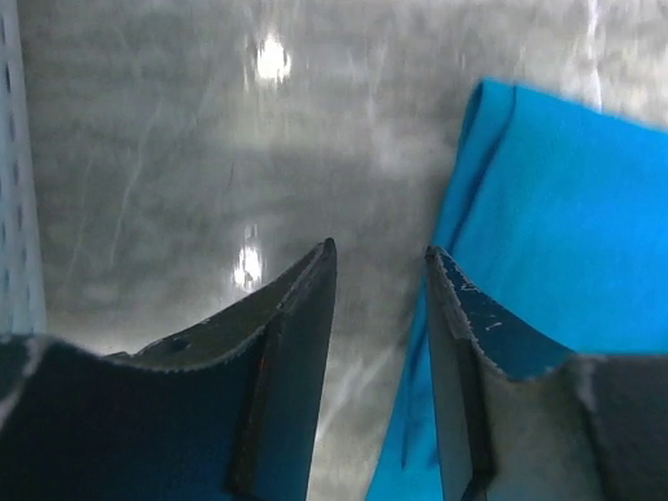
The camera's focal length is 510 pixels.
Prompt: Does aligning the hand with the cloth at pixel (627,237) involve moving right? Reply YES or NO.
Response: YES

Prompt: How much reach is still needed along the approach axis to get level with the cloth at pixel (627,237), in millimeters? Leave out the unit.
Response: 13

